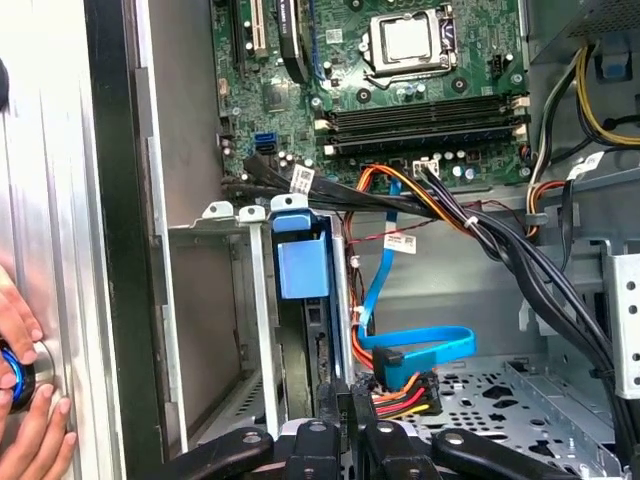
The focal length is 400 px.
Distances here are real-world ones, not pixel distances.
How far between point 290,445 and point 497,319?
0.267m

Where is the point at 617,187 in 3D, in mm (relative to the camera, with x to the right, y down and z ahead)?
(158, -31, 206)

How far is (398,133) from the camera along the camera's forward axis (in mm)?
307

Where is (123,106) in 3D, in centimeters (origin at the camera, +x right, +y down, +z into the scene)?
(-8.6, -6.1, 17.2)

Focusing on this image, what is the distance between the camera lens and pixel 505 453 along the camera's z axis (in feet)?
0.328

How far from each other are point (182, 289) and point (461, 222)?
18.2 centimetres

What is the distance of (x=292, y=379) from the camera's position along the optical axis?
0.189 meters

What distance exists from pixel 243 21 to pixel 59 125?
0.649ft

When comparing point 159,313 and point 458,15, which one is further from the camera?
point 458,15

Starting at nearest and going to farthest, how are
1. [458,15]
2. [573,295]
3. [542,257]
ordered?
1. [573,295]
2. [542,257]
3. [458,15]

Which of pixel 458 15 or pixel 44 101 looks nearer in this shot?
pixel 458 15

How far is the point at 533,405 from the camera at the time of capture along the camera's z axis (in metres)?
0.253

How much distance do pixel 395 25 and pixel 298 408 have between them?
0.287 metres

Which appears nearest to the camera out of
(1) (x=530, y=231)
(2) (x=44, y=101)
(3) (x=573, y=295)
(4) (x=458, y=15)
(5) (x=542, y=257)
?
(3) (x=573, y=295)

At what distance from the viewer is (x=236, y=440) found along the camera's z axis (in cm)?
10.5

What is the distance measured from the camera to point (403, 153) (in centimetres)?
31.0

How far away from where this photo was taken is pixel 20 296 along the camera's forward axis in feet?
1.191

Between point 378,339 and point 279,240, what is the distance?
0.096 metres

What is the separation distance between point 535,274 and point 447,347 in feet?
0.293

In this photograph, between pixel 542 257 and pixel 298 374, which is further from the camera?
pixel 542 257

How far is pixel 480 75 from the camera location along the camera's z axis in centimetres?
30.7

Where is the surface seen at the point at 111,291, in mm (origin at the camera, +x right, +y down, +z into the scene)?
(-92, 20, 174)

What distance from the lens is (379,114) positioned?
309 mm
